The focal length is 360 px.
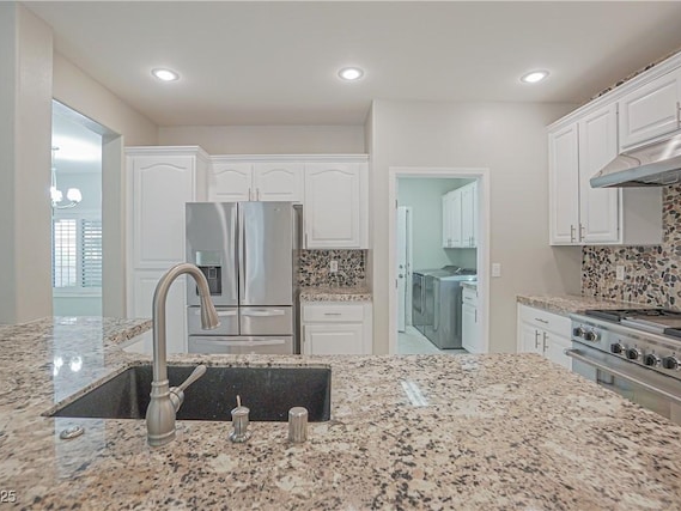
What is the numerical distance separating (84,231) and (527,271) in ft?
20.2

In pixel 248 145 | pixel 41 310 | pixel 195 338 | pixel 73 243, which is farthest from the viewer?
pixel 73 243

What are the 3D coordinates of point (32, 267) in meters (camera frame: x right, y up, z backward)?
(-1.66, -0.06, -1.93)

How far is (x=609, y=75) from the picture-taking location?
2775 millimetres

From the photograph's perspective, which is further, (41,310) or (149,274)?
(149,274)

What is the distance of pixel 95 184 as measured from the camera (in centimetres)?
571

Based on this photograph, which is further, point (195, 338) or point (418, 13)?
point (195, 338)

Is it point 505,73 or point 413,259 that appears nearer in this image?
point 505,73

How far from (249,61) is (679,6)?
8.13 feet

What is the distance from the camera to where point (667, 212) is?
2.48m

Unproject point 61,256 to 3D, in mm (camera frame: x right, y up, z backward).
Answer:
(-4353, -19, -5570)

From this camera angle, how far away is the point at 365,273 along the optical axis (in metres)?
3.78

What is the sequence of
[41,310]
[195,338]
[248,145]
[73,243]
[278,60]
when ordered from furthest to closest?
[73,243], [248,145], [195,338], [278,60], [41,310]

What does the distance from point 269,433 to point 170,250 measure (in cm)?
281

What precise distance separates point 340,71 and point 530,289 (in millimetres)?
2399

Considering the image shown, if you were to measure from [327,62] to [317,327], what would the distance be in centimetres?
205

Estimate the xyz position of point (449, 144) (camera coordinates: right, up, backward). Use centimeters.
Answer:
(95, 97, -321)

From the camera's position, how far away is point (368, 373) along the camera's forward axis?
1147 millimetres

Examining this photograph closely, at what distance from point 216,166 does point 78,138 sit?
6.35 feet

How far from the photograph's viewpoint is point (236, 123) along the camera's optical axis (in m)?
3.75

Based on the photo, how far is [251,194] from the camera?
350 centimetres

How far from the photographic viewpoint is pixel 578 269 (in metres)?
3.26

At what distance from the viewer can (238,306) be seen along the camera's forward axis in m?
2.96
